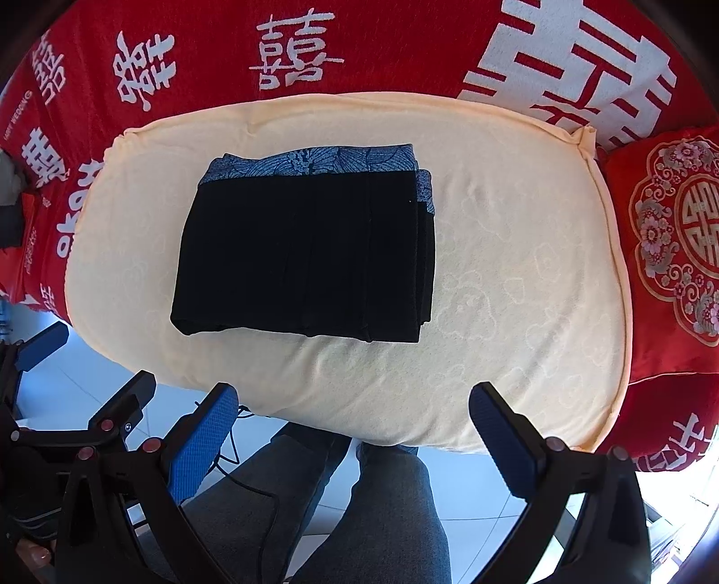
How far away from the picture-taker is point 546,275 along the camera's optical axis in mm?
287

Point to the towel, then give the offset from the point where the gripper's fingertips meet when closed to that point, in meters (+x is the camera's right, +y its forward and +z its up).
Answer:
(314, 254), offset (-0.037, 0.124, 0.084)

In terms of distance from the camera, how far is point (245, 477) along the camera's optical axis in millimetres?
325

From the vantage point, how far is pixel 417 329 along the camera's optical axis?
23.6cm

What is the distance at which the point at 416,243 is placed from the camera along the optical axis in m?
0.238

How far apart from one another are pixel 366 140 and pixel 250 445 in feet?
3.252

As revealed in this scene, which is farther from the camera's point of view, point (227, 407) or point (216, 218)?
point (216, 218)

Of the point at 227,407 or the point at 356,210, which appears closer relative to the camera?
the point at 227,407

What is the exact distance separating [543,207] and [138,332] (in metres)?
0.670

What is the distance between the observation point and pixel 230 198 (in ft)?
0.889

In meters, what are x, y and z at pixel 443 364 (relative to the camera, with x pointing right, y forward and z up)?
(0.103, 0.300, -0.066)

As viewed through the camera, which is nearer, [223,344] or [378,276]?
[378,276]

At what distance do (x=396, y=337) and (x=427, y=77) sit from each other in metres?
0.372

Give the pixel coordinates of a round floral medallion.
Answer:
[674,242]

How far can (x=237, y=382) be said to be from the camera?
0.350m

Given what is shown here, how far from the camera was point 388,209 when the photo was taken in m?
0.243

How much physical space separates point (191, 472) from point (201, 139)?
1.769 feet

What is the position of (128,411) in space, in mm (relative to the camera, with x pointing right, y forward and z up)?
(-113, 97, -53)

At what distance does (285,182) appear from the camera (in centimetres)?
26.8
